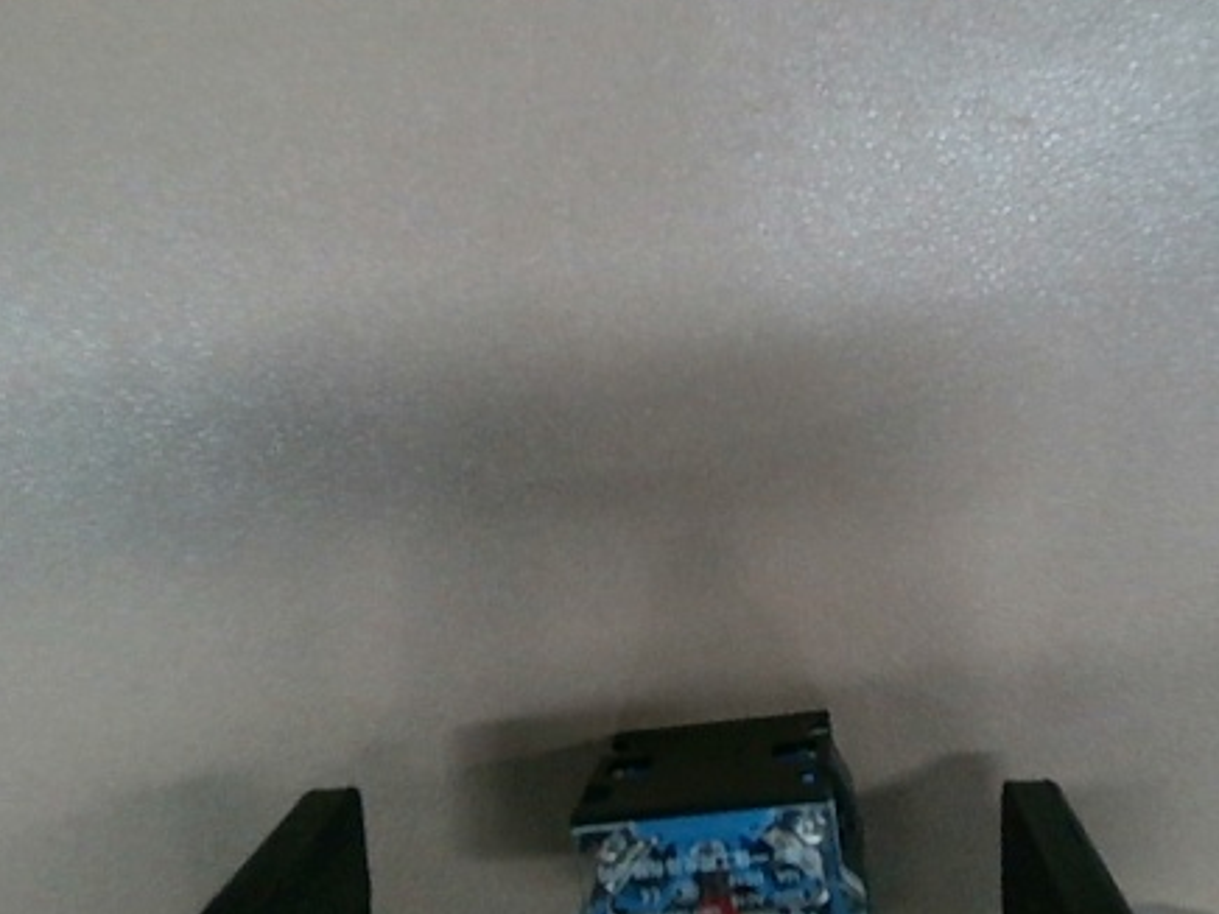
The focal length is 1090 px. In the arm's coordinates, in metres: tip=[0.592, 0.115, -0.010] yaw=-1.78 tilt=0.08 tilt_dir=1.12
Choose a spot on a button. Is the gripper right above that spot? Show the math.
Button: pixel (708, 867)
Where the gripper would land: (684, 803)
Offset right in the picture ≈ 0.007 m
Offset up in the picture ≈ 0.006 m (measured in the arm's xy plane; from this camera angle, the point appears below the landing spot)
Picture right, in the arm's axes = (cos(yaw), sin(yaw)) = (cos(-1.78), sin(-1.78)) = (-0.208, -0.978)
Picture up, in the arm's axes = (-sin(yaw), cos(yaw)) = (0.978, -0.208)
Move = offset right × picture right + offset up × picture up = 0.007 × (-0.208, -0.978) + 0.006 × (0.978, -0.208) = (0.004, -0.008) m
Target = tip + move = (0.592, 0.115) + (0.004, -0.008) = (0.596, 0.107) m
Distance to move = √(0.004² + (-0.008)²) = 0.009 m
Lined up (within 0.02 m)? 0.009 < 0.02, so yes
